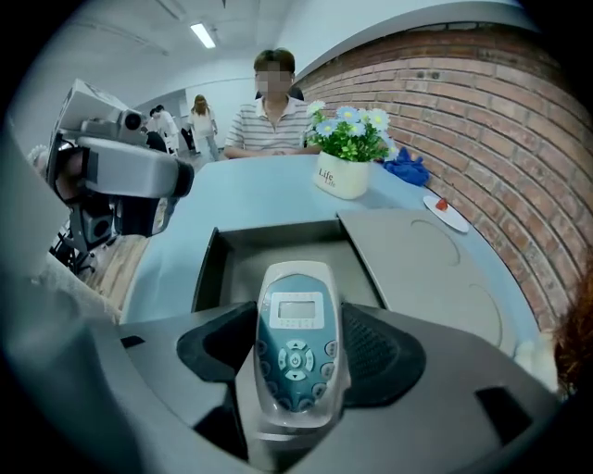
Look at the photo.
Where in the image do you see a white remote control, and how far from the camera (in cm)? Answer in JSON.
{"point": [295, 356], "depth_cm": 6.7}
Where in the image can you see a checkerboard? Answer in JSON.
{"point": null}
